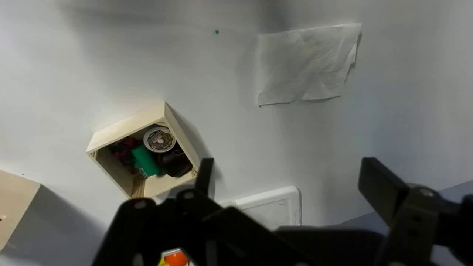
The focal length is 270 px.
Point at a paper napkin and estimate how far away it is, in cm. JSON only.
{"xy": [306, 64], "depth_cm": 48.4}
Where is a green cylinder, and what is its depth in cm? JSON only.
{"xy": [145, 160], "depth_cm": 46.8}
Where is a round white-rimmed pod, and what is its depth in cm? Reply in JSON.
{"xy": [159, 139], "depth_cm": 43.9}
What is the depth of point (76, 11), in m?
0.37
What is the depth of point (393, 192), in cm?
12.7
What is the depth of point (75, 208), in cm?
53.1
